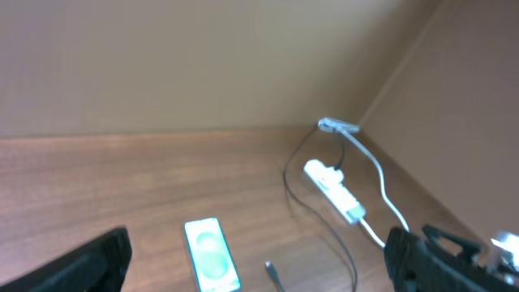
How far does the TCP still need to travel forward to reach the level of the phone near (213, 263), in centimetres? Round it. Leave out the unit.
26
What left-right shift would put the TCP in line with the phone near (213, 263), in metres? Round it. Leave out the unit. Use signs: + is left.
0.08
